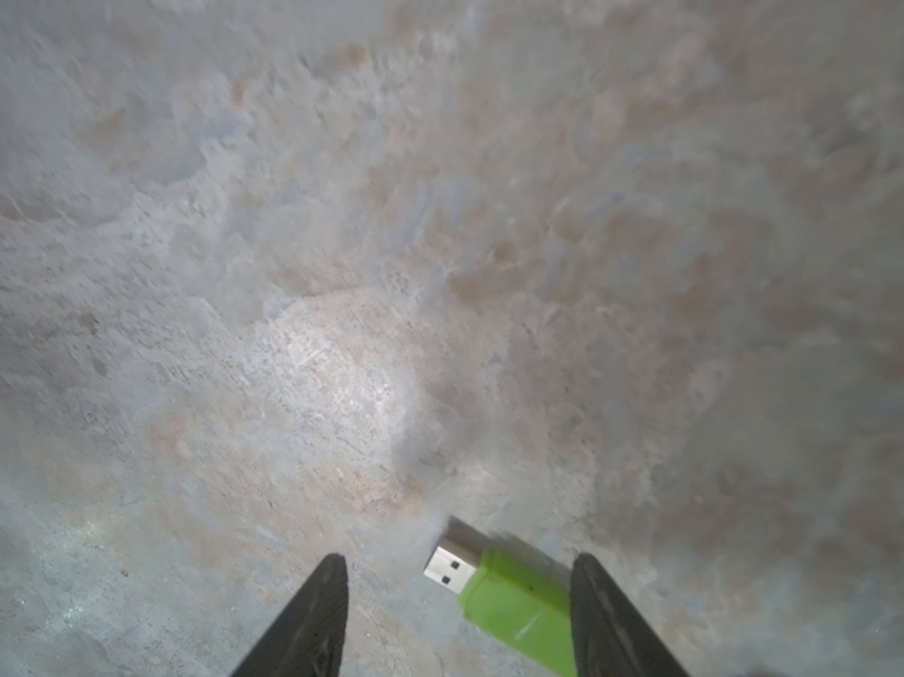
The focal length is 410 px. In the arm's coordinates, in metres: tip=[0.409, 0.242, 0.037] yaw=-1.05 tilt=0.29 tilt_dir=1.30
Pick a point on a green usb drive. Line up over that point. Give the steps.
Green usb drive: pixel (515, 603)
Going straight down, the gripper lands at: (472, 517)
Error right in the picture ~ 0.013 m
Error up in the picture ~ -0.018 m
Picture right, in the arm's axes = (cos(yaw), sin(yaw)) = (cos(-1.05), sin(-1.05)) = (0.498, -0.867)
Picture up, in the arm's axes = (-sin(yaw), cos(yaw)) = (0.867, 0.498)
Move = error right * picture right + error up * picture up = 0.013 * (0.498, -0.867) + (-0.018) * (0.867, 0.498) = (-0.009, -0.020) m
Goal = tip + move = (0.409, 0.242) + (-0.009, -0.020) = (0.400, 0.222) m
Distance to move = sqrt((-0.009)**2 + (-0.020)**2) = 0.022 m
Lined up to begin with (within 0.02 m)? 0.022 >= 0.02, so no
